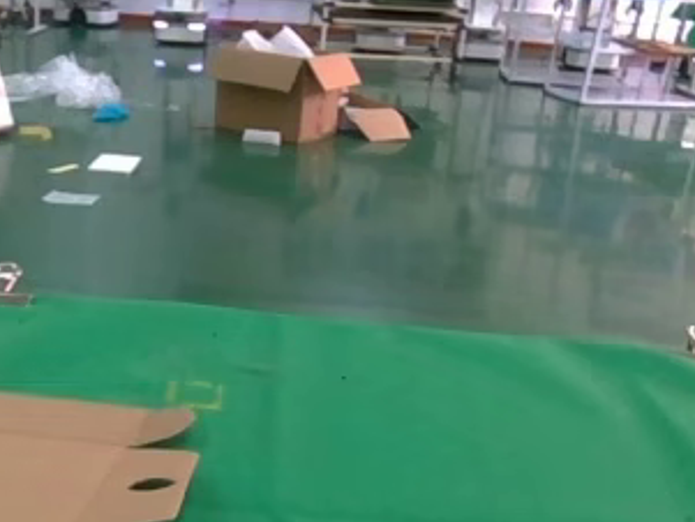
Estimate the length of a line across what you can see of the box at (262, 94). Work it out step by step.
Physical size ≈ 55.1 cm
Edges: (217, 90), (337, 101)
Size in the image = √((337 − 217)² + (101 − 90)²) = 121 px
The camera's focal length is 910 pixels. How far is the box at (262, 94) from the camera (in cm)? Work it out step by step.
Distance = focal length × physical size ÷ size in the image = 910 × 55.1 ÷ 121 = 414.4 cm
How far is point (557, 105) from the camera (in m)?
4.86
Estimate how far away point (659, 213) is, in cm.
348.5
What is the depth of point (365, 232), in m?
3.19
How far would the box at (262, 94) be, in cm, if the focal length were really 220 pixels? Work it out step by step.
Distance = focal length × physical size ÷ size in the image = 220 × 55.1 ÷ 121 = 100.2 cm
